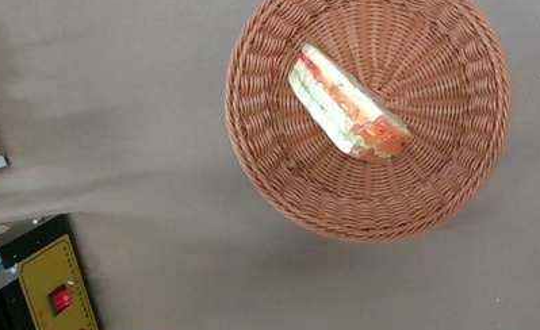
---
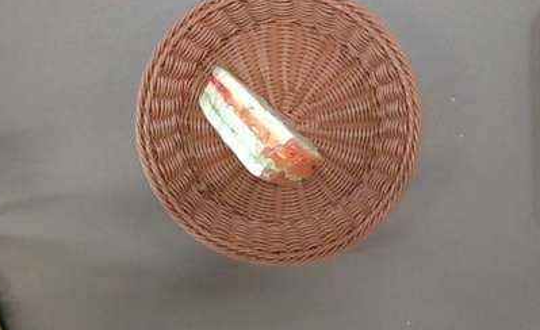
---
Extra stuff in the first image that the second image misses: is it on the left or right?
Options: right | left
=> left
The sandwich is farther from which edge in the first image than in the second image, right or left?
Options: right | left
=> left
